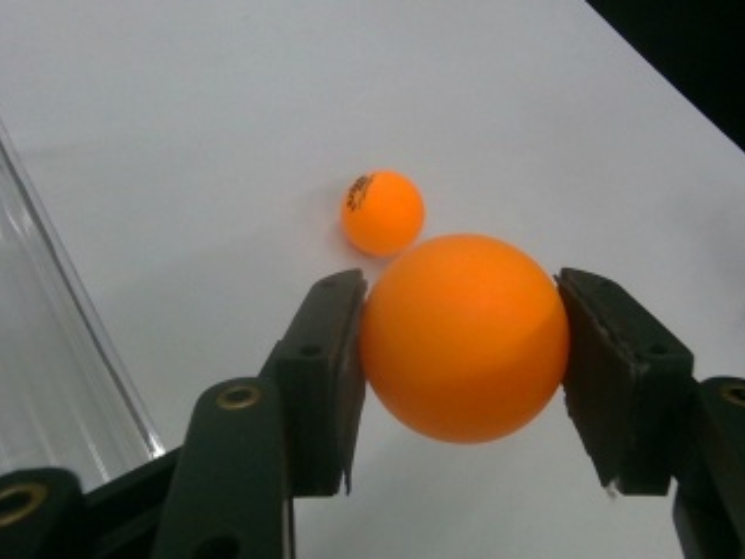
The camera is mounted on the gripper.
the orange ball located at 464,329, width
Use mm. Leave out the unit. 36
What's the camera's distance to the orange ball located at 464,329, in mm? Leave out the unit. 79
